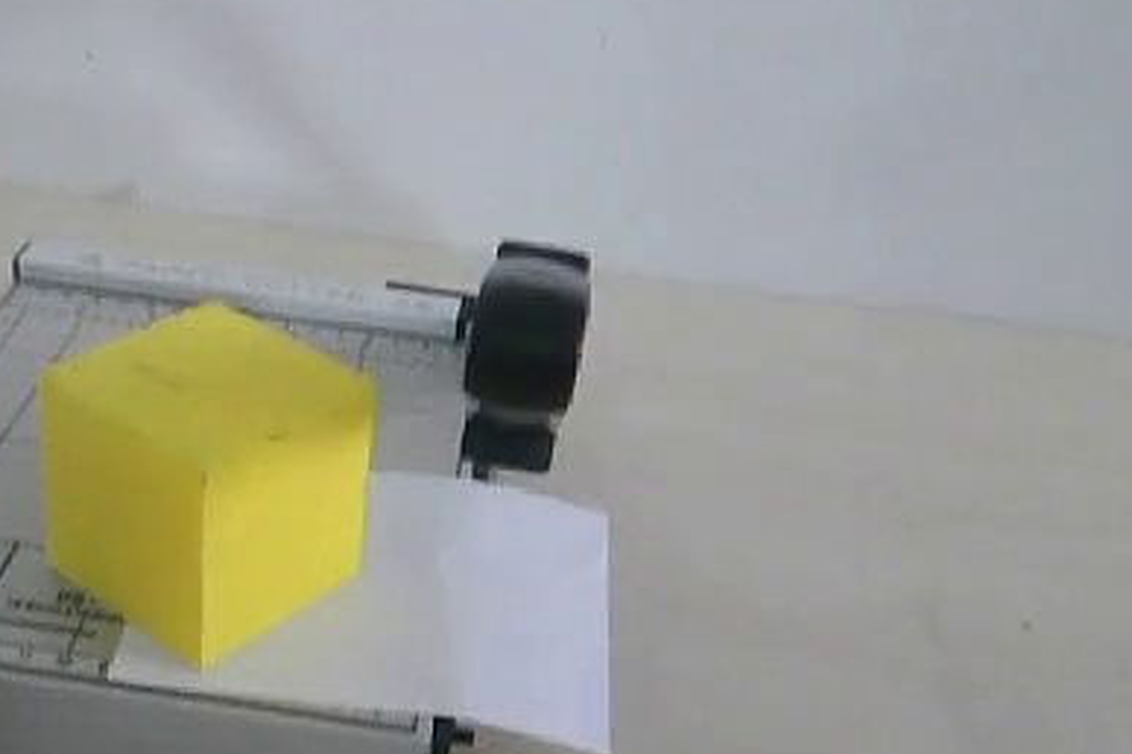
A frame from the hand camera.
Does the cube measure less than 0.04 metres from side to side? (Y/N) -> N.
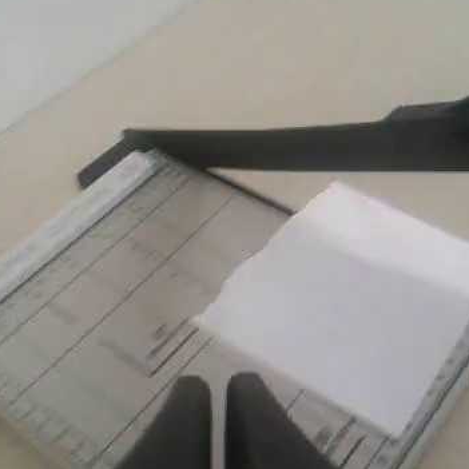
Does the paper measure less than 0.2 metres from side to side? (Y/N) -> Y.
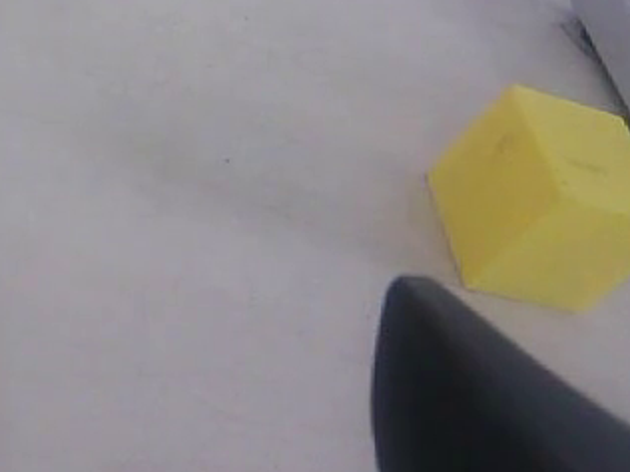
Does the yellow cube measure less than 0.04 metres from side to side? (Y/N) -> N.
